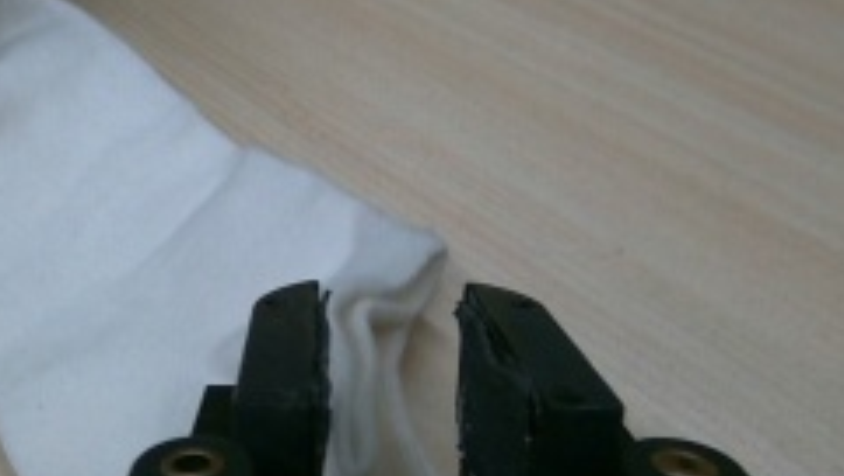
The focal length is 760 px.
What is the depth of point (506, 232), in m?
0.163
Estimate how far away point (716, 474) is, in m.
0.068
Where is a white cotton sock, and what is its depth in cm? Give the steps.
Position in the image: (61, 218)
Edge pixels: (11, 462), (220, 135)
Size in pixels = sqrt((220 - 11)^2 + (462 - 135)^2) = 388 px
Physical size ≈ 8.7 cm
Depth = focal length * physical size / size in pixels = 760 * 8.7 / 388 = 17.0 cm
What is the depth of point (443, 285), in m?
0.159
